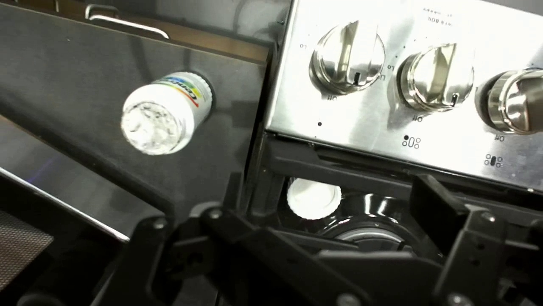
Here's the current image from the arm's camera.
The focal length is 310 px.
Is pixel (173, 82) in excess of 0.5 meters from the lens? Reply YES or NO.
NO

